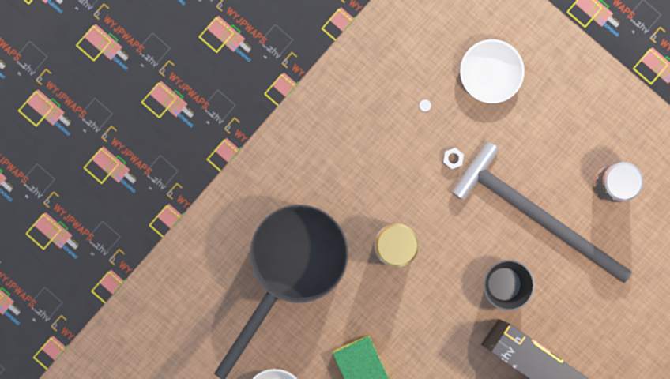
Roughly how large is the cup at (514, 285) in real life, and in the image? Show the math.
Actual size: about 9.4 cm
Endpoints: (483, 285), (534, 285)
Apparent size = 534 - 483 = 51 px
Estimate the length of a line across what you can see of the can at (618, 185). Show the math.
Actual size: about 6.3 cm
Endpoints: (614, 164), (621, 201)
Apparent size = sqrt((621 - 614)^2 + (201 - 164)^2) = 38 px
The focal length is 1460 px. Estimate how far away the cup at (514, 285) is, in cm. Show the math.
Depth = focal length * actual size / apparent size = 1460 * 9.4 / 51 = 269.1 cm
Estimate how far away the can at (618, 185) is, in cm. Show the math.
Depth = focal length * actual size / apparent size = 1460 * 6.3 / 38 = 242.1 cm
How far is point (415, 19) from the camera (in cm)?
261.6
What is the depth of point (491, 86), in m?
2.608
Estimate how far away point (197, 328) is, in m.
2.596
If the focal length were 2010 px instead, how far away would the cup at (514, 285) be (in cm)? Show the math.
Depth = focal length * actual size / apparent size = 2010 * 9.4 / 51 = 370.5 cm
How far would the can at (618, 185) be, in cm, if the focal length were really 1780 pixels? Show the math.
Depth = focal length * actual size / apparent size = 1780 * 6.3 / 38 = 295.1 cm
